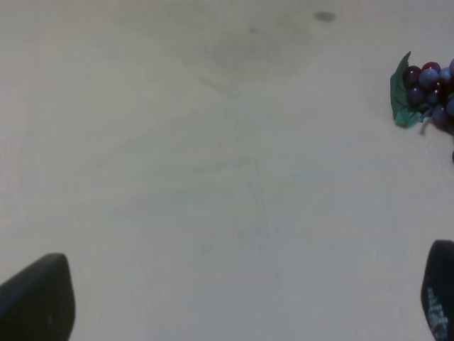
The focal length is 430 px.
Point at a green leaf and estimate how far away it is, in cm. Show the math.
Position in the image: (406, 115)
Edge pixels: (398, 65), (409, 126)
Span in the image = √((409 - 398)² + (126 - 65)²) = 62 px
Physical span ≈ 6.3 cm
Distance from the camera = focal length · physical span / span in the image = 430 · 6.3 / 62 = 43.7 cm
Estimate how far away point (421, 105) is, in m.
0.45
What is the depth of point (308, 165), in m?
0.42
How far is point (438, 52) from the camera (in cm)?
51.0
